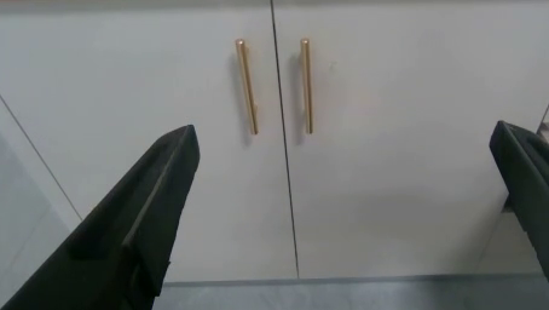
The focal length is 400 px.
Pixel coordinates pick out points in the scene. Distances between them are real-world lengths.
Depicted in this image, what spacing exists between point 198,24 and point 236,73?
0.07 meters

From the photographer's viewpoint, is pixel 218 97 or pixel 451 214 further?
pixel 451 214

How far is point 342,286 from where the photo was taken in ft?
3.00

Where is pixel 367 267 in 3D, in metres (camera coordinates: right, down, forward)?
(0.185, 0.223, 0.778)

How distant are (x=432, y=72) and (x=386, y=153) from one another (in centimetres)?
14.1

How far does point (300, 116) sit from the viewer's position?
0.52 m

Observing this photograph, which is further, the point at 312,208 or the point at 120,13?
the point at 312,208

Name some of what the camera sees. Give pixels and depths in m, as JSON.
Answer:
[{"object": "cupboard doors", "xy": [272, 102], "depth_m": 0.508}]

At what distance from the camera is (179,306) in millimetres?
933

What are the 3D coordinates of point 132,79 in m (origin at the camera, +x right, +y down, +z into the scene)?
(-0.169, -0.091, 0.497)

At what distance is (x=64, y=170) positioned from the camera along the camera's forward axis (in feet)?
2.02

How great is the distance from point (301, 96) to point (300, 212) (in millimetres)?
237

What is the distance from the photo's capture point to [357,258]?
758 millimetres

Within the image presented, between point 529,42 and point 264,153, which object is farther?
point 264,153

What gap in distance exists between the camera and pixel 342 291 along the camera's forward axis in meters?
0.91

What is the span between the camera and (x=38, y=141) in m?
0.58

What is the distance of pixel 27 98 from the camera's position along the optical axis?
1.738ft

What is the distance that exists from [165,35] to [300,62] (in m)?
0.15
